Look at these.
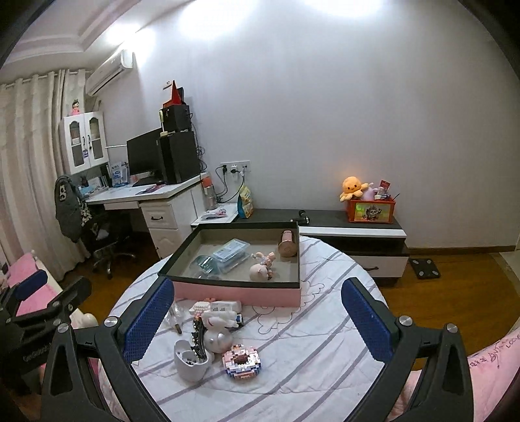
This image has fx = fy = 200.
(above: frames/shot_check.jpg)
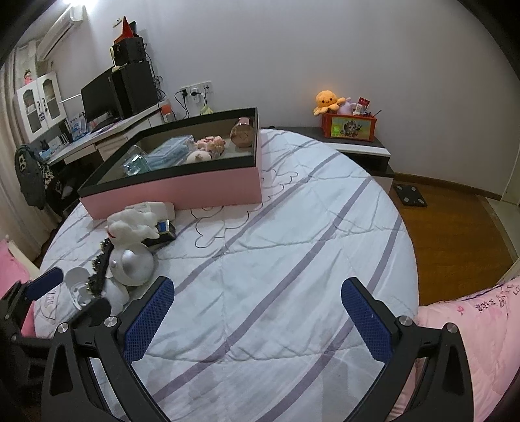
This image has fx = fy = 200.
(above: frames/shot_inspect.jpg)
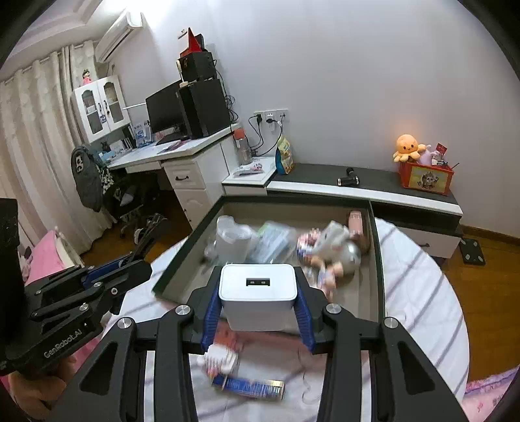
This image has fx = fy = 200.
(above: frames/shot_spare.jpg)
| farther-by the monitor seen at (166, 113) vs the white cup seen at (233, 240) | 1099 mm |
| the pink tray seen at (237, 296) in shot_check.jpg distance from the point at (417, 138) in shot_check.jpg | 1574 mm |
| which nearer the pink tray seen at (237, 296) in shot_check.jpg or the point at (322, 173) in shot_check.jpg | the pink tray seen at (237, 296) in shot_check.jpg |
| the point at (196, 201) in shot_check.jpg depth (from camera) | 1471 mm |
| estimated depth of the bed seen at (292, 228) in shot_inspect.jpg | 192 mm |
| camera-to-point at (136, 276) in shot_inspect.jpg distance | 148 mm |
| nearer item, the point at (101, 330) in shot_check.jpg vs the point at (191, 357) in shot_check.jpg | the point at (101, 330) in shot_check.jpg |
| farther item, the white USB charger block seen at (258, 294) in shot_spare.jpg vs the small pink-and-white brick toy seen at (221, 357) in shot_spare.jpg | the small pink-and-white brick toy |
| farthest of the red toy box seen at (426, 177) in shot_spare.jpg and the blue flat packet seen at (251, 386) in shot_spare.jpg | the red toy box |
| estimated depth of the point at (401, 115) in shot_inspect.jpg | 1006 mm |
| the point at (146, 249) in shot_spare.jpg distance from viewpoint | 143 mm |
